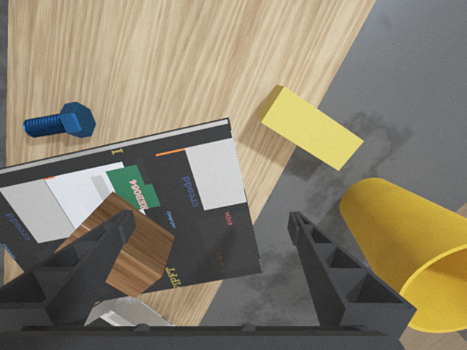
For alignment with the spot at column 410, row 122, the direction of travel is right.
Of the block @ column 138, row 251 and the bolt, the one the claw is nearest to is the block.
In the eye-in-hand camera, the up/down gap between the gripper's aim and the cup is 1.7 cm down.
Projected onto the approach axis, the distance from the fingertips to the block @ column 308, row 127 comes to 5.7 cm.
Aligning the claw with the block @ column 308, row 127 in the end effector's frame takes 7.3 cm right and 4.4 cm up.
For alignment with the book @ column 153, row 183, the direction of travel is left.
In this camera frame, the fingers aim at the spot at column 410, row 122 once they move up.
